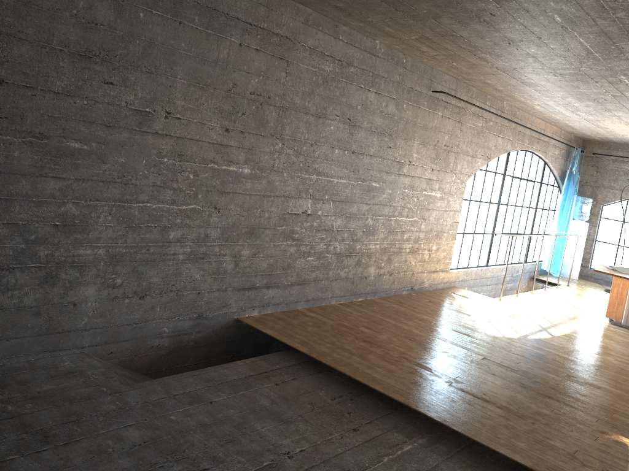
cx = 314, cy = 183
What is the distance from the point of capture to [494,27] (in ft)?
12.9

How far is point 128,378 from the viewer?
10.9 ft

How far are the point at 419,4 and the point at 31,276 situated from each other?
2985 millimetres

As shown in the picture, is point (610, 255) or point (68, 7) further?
point (610, 255)

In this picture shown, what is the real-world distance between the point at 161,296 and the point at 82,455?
1443 millimetres

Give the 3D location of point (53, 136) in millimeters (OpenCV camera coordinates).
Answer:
(-1458, -260, 3024)

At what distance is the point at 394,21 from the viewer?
167 inches

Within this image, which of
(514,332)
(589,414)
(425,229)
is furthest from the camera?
(425,229)

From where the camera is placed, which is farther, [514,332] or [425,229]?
[425,229]

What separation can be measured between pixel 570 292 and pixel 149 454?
7.35m

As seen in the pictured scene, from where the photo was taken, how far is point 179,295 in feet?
12.6

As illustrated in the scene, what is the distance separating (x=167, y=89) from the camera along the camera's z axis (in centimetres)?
350

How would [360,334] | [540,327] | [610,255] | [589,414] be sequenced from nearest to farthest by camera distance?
[589,414] < [360,334] < [540,327] < [610,255]

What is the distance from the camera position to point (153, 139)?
348cm

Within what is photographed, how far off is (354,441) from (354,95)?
298 centimetres

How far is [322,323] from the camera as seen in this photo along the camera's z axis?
4522 millimetres

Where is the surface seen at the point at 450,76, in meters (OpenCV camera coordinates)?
(1.53, -1.20, 6.11)

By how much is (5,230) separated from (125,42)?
4.15ft

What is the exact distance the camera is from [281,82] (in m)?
4.23

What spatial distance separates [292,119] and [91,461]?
2.79 metres

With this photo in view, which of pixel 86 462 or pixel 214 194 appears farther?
pixel 214 194

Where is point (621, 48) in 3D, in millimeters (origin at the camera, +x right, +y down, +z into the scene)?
(2224, -972, 3923)

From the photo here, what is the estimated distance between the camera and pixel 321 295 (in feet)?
16.5
